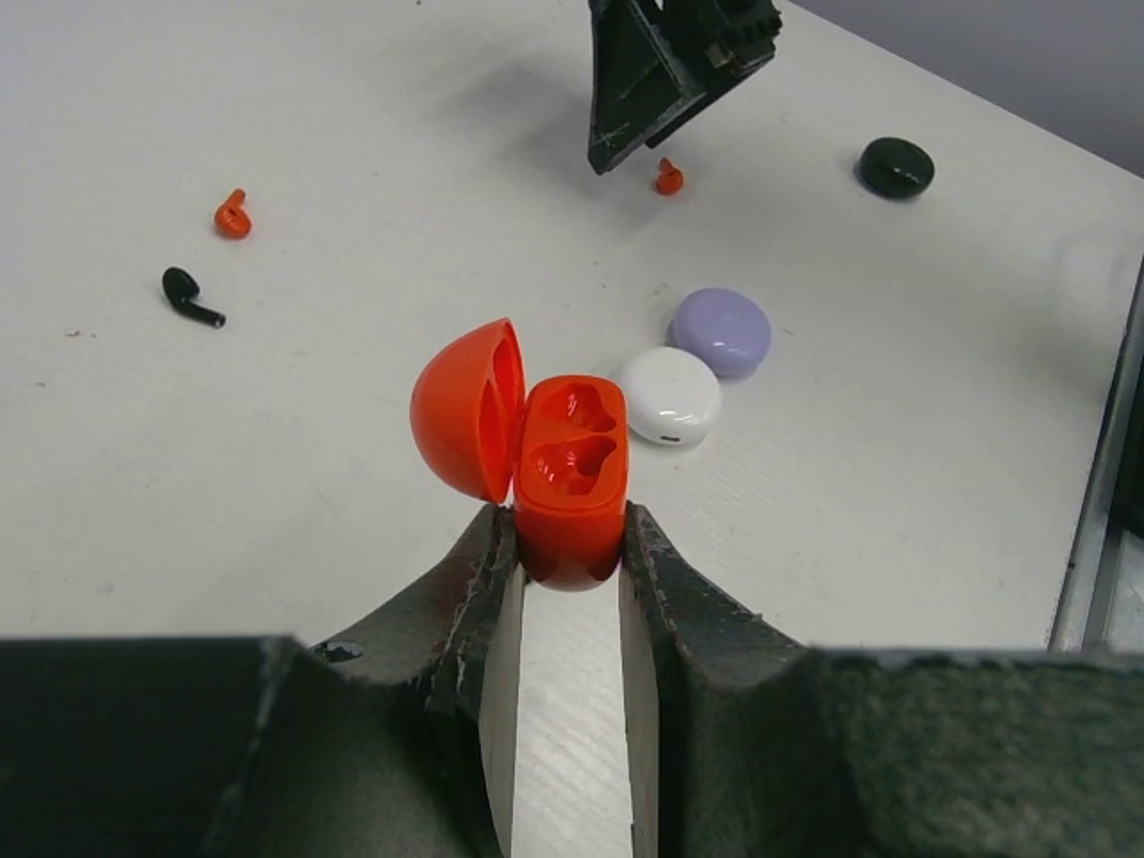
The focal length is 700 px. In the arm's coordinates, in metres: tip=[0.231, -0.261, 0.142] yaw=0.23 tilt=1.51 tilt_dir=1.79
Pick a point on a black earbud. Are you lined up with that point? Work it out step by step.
Black earbud: pixel (181, 286)
Spot straight below the gripper: (573, 520)
Offset right in the picture ≈ -0.160 m
Offset up in the picture ≈ 0.160 m
Picture right, in the arm's axes = (cos(yaw), sin(yaw)) = (cos(0.23), sin(0.23)) = (0.974, 0.228)
Picture up, in the arm's axes = (-sin(yaw), cos(yaw)) = (-0.228, 0.974)
Move = offset right × picture right + offset up × picture up = -0.160 × (0.974, 0.228) + 0.160 × (-0.228, 0.974) = (-0.192, 0.119) m
Target = tip + move = (0.231, -0.261) + (-0.192, 0.119) = (0.039, -0.142) m
Length of the move = √((-0.192)² + 0.119²) = 0.226 m
Lined up (within 0.02 m)? 0.226 ≥ 0.02, so no
